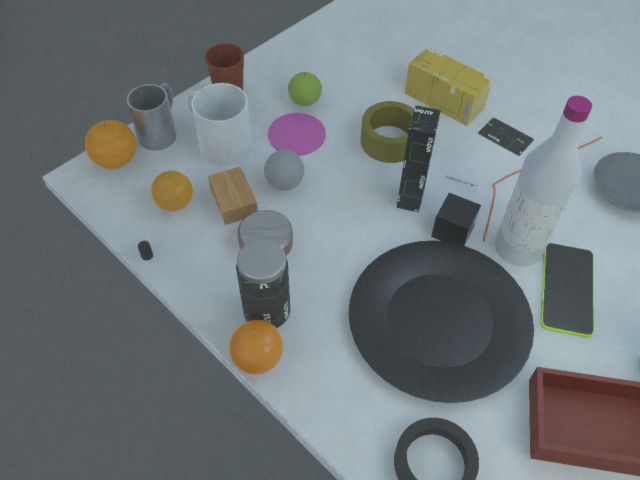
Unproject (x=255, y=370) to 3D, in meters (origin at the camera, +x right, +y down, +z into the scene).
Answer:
(-0.086, 0.173, 0.900)

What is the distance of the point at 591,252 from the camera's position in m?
1.053

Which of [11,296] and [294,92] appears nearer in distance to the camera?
[294,92]

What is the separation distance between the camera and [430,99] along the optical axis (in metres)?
1.238

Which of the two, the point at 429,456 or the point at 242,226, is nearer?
the point at 429,456

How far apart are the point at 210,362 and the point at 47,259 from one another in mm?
559

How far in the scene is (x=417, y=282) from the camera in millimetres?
1024

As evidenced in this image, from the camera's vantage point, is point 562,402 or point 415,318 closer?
point 562,402

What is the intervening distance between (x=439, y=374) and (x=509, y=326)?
0.429ft

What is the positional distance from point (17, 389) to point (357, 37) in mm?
1135

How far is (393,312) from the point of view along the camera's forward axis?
993 mm

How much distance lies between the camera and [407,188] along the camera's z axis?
106.7 centimetres

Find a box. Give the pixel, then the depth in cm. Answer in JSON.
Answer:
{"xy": [447, 85], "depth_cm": 118.9}

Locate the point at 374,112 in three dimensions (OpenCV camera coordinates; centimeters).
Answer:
(9.5, -22.1, 117.8)

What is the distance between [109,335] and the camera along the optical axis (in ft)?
5.601

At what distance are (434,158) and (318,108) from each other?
236mm

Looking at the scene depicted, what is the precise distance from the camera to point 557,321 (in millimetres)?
982

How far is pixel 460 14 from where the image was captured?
1.415 metres
